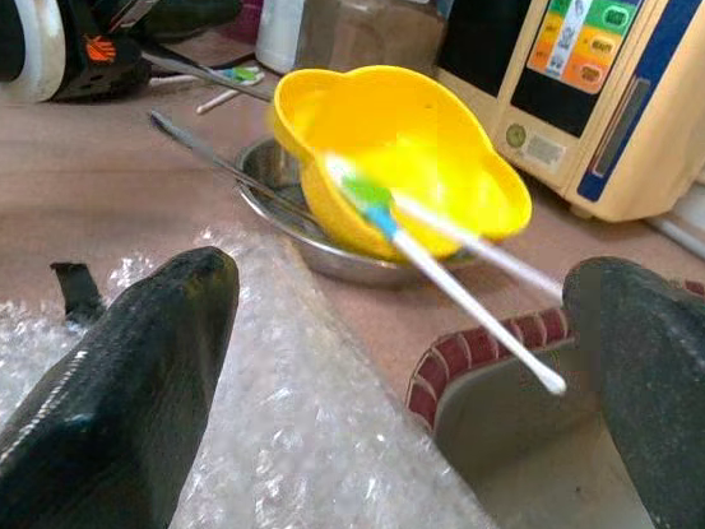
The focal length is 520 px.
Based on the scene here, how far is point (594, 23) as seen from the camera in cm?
34.4

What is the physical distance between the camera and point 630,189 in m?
0.355

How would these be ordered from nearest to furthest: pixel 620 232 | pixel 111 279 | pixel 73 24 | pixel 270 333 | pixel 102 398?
pixel 102 398
pixel 270 333
pixel 73 24
pixel 111 279
pixel 620 232

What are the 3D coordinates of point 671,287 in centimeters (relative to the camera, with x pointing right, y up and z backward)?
(4.9, -0.3, -7.8)

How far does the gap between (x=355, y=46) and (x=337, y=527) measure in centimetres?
39.6

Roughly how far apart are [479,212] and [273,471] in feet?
0.646

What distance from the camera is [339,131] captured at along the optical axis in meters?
0.287

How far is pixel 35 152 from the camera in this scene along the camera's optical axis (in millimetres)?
314

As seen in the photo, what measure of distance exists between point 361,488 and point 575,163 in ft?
1.065

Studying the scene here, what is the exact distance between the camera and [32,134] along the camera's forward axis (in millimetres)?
332

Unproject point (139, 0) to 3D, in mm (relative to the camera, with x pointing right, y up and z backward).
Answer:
(-84, 104, -196)

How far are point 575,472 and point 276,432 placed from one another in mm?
339

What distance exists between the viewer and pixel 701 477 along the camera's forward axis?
65 mm

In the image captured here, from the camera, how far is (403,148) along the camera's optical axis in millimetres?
303

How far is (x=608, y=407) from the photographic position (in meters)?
0.087

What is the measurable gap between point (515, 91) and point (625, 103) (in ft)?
0.297

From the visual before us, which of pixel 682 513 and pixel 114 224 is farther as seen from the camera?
pixel 114 224

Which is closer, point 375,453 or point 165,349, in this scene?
point 165,349

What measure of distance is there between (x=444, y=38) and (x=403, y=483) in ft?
1.405

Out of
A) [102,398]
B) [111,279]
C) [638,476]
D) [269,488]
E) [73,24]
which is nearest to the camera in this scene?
[102,398]

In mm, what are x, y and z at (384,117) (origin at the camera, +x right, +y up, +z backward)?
(18, 85, -294)

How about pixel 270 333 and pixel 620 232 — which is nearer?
pixel 270 333

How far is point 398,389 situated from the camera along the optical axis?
217mm
